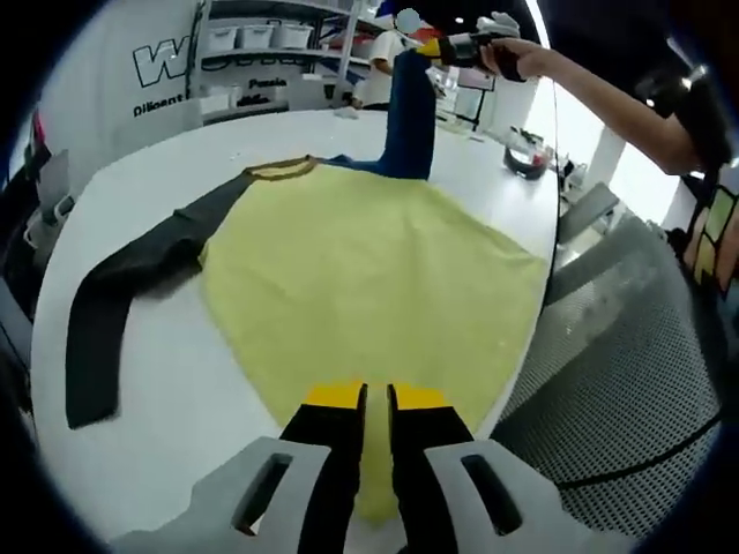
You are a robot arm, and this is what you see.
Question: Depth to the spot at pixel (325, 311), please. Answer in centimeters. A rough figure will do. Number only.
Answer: 18

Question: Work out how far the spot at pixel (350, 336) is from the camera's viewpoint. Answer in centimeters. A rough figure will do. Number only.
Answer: 17

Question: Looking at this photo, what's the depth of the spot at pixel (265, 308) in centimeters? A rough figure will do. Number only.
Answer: 17

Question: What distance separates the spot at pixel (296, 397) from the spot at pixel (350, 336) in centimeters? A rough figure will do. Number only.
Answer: 6

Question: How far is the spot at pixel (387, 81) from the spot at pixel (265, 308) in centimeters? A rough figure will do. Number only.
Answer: 178

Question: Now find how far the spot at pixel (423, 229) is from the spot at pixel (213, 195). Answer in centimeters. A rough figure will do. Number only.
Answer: 29

